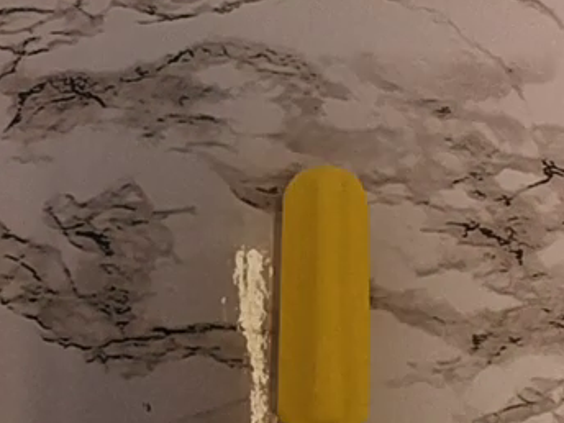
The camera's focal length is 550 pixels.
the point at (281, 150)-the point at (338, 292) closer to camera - The point at (338, 292)
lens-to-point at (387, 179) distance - 139 millimetres
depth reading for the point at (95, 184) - 129 millimetres
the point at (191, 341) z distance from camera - 122 millimetres
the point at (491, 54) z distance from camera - 154 millimetres
